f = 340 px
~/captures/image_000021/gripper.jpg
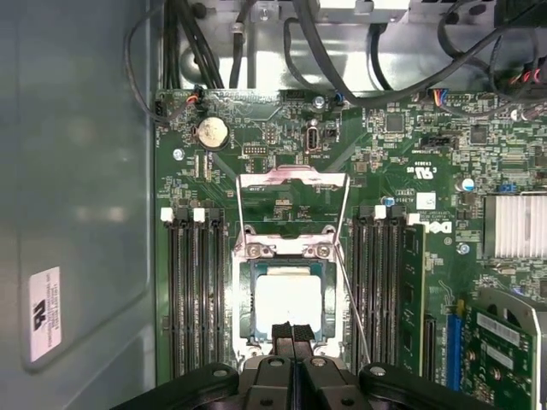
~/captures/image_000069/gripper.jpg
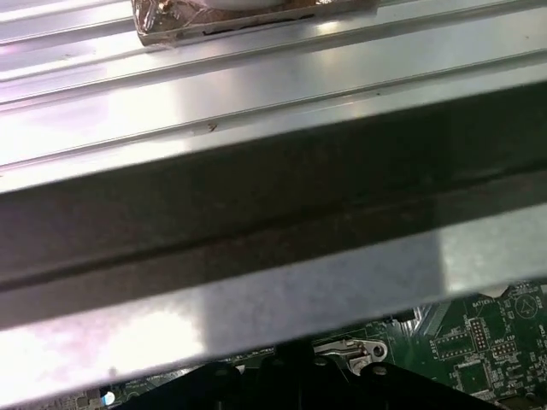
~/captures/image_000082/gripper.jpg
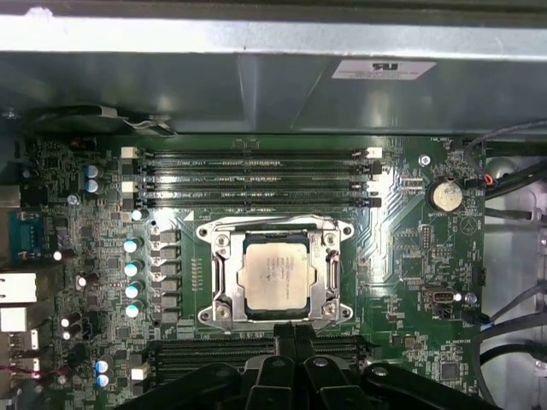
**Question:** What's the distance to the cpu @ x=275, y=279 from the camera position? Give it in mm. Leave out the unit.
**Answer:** 218

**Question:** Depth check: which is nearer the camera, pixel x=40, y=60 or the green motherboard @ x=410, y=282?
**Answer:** pixel x=40, y=60

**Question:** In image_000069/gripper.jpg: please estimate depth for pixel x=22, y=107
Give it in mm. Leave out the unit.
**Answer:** 206

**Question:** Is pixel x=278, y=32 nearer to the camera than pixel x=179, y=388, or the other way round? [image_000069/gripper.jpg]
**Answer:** pixel x=179, y=388

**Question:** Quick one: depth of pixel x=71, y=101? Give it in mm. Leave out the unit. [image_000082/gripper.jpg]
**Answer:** 156

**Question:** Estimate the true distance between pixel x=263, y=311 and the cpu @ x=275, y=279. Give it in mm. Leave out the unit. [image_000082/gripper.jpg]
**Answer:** 25

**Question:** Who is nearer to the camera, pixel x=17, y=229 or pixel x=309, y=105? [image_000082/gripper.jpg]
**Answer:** pixel x=309, y=105

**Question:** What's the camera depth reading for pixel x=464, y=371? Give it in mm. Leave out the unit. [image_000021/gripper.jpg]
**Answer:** 221

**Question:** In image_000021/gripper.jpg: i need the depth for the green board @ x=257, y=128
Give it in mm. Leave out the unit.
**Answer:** 230

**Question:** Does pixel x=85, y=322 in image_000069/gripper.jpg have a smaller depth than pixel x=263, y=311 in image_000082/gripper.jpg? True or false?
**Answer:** True

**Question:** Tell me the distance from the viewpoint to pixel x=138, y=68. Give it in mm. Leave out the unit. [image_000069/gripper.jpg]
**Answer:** 212

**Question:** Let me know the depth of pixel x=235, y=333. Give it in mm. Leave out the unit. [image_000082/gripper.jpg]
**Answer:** 227

